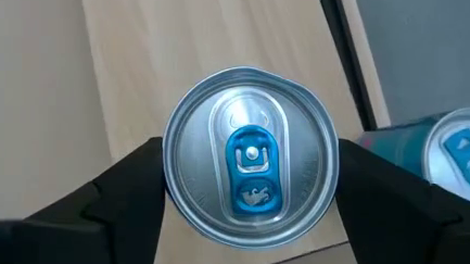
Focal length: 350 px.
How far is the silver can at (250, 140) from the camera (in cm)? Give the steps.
True span ≈ 5.0 cm
Edges: (250, 67), (250, 248)
Apparent span = 248 - 67 = 181 px
Depth = focal length · true span / apparent span = 350 · 5.0 / 181 = 9.7 cm
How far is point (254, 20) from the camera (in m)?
0.305
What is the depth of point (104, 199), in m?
0.067
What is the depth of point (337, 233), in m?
0.264
